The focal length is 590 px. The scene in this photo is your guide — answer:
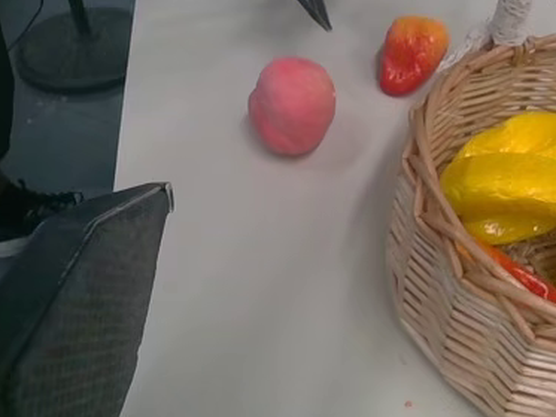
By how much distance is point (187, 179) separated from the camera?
0.37 meters

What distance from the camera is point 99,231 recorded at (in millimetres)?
75

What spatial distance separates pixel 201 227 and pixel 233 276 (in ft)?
0.13

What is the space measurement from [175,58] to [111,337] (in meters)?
0.40

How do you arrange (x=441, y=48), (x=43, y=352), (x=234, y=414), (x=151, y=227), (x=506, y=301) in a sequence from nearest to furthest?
(x=43, y=352) → (x=151, y=227) → (x=506, y=301) → (x=234, y=414) → (x=441, y=48)

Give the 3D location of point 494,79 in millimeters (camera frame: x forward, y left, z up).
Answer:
(305, -117, 69)

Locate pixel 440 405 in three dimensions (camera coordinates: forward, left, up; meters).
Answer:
(0.276, -0.076, -0.091)

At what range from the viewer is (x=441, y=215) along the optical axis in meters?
0.23

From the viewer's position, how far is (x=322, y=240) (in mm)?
338

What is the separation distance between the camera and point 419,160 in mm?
252

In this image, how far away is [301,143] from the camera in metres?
0.36

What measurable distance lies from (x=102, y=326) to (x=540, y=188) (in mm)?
244

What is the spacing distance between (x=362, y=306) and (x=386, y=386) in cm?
4.4

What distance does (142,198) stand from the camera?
0.09 meters

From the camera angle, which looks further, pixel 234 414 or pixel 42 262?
pixel 234 414

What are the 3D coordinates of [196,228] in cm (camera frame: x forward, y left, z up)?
(34.8, 4.6, -1.1)

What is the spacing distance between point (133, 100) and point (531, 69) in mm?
264

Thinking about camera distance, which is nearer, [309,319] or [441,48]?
[309,319]

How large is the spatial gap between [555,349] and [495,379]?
1.71 inches

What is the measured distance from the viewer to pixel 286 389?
286mm

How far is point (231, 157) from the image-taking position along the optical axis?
15.10 inches

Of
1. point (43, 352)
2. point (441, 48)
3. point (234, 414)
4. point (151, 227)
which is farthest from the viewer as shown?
point (441, 48)

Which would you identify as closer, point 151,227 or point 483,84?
point 151,227
